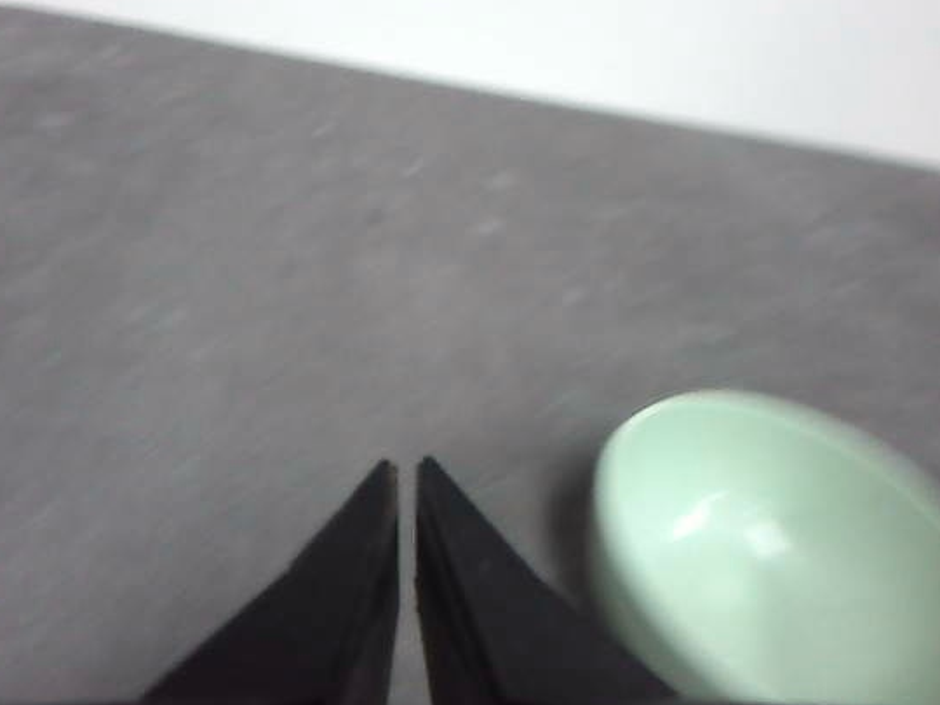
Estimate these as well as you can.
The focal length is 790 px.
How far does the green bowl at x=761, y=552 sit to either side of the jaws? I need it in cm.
13.7 cm right

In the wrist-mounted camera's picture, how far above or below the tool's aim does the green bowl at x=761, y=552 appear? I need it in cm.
13.2 cm down

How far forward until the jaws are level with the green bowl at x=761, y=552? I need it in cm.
15.0 cm

